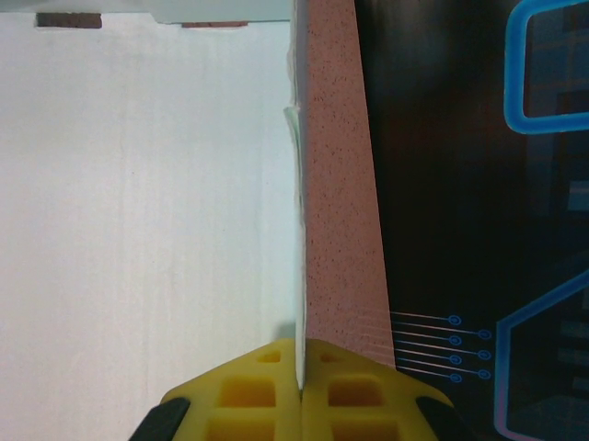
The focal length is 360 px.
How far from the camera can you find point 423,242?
1.602 feet

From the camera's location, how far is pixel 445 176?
0.44 m

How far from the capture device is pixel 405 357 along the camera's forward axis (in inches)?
22.97

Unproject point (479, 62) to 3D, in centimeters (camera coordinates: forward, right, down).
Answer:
(37.8, 19.4, -17.1)

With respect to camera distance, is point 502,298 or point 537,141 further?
point 502,298

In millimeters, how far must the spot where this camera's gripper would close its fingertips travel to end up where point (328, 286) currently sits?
249

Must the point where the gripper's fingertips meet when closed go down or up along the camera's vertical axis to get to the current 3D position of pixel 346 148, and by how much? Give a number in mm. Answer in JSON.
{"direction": "up", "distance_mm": 113}

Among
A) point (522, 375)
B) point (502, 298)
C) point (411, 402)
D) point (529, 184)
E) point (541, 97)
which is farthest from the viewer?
point (522, 375)

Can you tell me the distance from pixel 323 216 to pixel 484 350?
0.36 meters

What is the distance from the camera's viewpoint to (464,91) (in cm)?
39.5

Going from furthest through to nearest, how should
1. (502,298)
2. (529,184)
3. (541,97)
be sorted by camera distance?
(502,298)
(529,184)
(541,97)

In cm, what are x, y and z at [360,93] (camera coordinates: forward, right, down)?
(40.2, 7.2, -14.7)

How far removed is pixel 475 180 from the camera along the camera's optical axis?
1.400ft

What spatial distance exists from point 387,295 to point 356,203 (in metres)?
0.21

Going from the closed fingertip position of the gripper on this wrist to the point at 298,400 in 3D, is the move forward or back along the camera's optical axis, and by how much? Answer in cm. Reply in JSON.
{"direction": "back", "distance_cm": 3.0}

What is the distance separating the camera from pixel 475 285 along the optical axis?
48.0cm

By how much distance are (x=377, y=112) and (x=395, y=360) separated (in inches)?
15.76

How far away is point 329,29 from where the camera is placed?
330mm

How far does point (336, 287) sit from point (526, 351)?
12.74 inches

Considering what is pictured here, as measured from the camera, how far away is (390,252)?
0.52m

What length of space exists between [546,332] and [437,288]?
141mm

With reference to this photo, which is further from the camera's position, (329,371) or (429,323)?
(429,323)

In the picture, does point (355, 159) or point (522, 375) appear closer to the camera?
point (355, 159)

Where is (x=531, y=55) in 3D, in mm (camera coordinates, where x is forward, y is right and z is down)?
(356, 235, -169)

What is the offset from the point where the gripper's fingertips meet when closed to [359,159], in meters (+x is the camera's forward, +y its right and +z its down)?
(0.311, 0.070, -0.107)

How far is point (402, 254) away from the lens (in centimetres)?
51.0

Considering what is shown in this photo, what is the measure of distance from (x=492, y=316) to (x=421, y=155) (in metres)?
0.24
